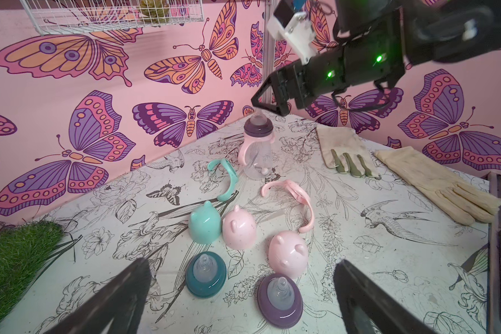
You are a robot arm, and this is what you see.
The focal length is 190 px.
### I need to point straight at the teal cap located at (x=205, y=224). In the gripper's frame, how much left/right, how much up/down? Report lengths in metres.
The alignment correction needed for the teal cap located at (x=205, y=224) in the gripper frame is 0.070 metres left and 0.168 metres down.

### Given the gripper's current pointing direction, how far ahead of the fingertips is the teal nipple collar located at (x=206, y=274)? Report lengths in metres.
0.128 metres in the pointing direction.

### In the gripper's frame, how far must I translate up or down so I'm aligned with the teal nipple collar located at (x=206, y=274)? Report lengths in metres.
The up/down move of the end effector in its own frame that lines it up with the teal nipple collar located at (x=206, y=274) is 0.191 metres down.

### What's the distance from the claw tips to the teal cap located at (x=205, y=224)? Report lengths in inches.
Roughly 10.7 inches.

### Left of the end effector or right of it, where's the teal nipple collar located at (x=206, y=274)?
It's left for the teal nipple collar located at (x=206, y=274).

